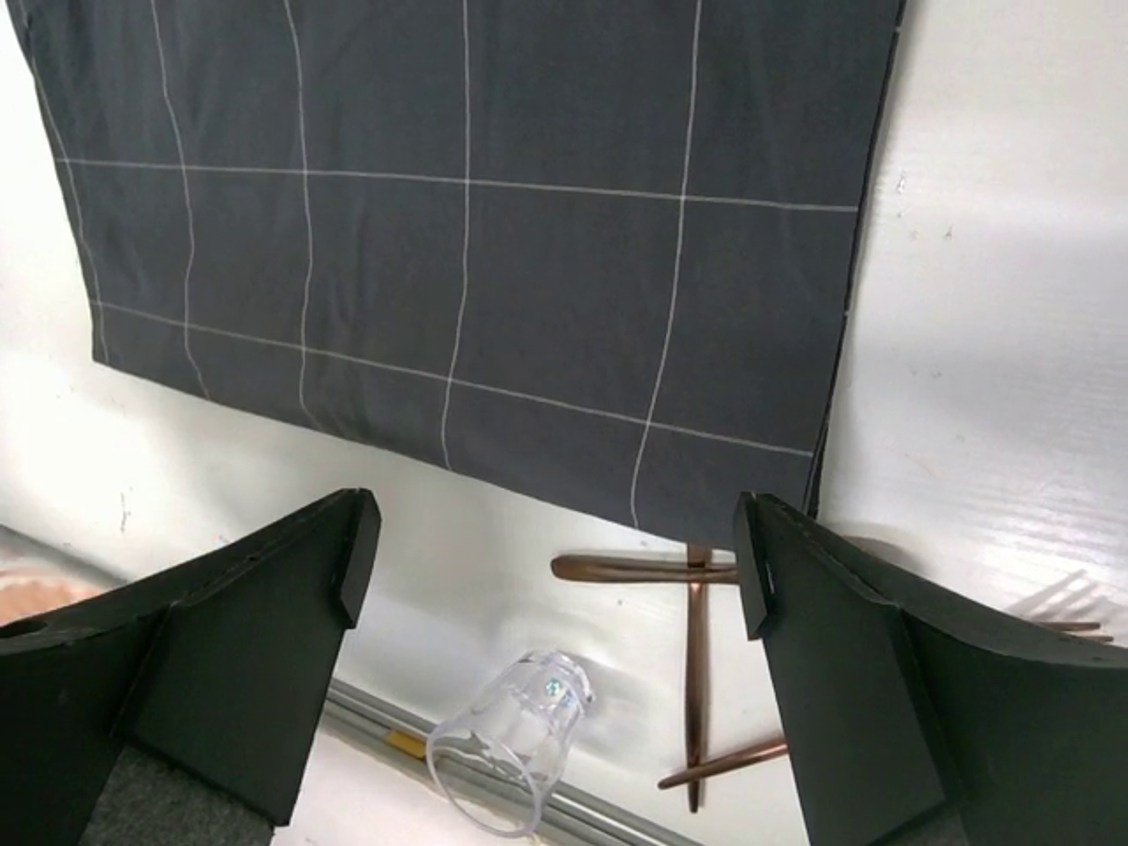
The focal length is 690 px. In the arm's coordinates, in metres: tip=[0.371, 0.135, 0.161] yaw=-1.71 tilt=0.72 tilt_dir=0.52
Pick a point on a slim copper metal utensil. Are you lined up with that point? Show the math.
Slim copper metal utensil: pixel (573, 568)
Going straight down, the gripper lands at: (739, 366)
Offset right in the image ≈ -0.074 m
Offset up in the image ≈ -0.110 m
Image right, in the arm's axes = (cos(yaw), sin(yaw)) = (cos(-1.71), sin(-1.71)) = (-0.139, -0.990)
Image up, in the arm's axes = (-sin(yaw), cos(yaw)) = (0.990, -0.139)
Move = offset right × image right + offset up × image up = -0.074 × (-0.139, -0.990) + (-0.110) × (0.990, -0.139) = (-0.099, 0.089) m
Goal = tip + move = (0.371, 0.135) + (-0.099, 0.089) = (0.272, 0.224) m
Distance to move = √((-0.099)² + 0.089²) = 0.133 m
Lined up (within 0.02 m)? 0.133 ≥ 0.02, so no
